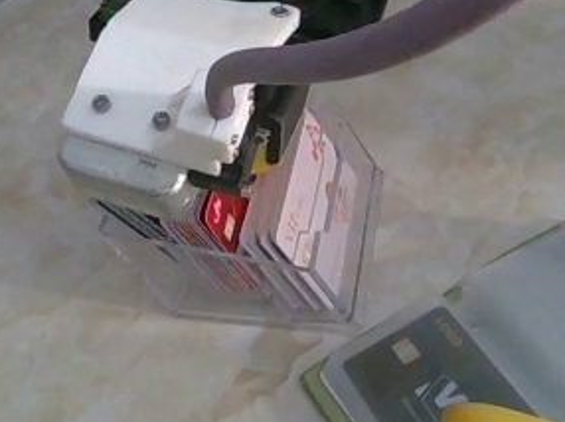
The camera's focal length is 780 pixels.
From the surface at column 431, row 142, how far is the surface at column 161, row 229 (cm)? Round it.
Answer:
Roughly 17cm
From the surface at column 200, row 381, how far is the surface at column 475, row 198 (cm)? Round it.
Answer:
Roughly 17cm
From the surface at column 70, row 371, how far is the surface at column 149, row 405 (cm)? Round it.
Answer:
Roughly 5cm
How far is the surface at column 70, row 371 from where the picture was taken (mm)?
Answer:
Roughly 386mm
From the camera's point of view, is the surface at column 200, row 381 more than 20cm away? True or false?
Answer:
True
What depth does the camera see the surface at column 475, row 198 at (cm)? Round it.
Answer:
Roughly 42cm
